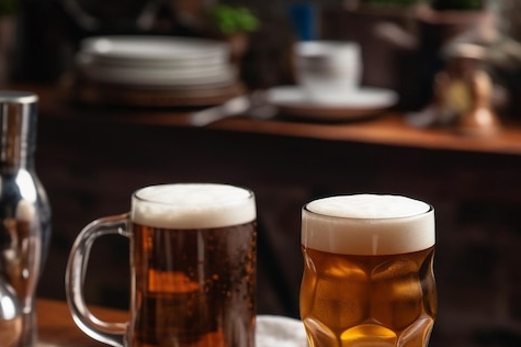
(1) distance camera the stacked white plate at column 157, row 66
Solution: 2.50 m.
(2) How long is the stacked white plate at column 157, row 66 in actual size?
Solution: It measures roughly 0.22 m.
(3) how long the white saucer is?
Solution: Around 0.17 m long.
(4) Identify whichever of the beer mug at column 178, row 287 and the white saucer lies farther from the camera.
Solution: The white saucer is more distant.
